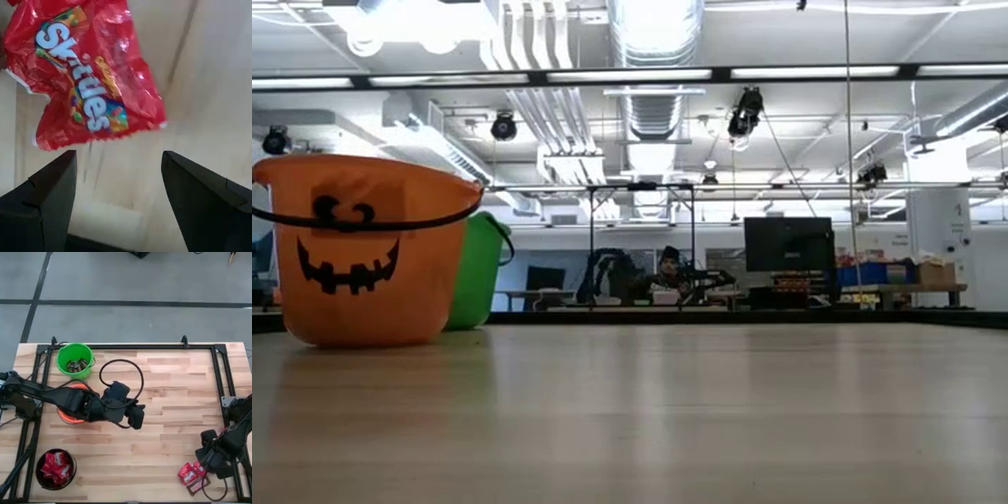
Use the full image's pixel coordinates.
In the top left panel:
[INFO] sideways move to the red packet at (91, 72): left by 1.6 centimeters
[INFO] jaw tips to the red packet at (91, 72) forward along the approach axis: 0.8 centimeters
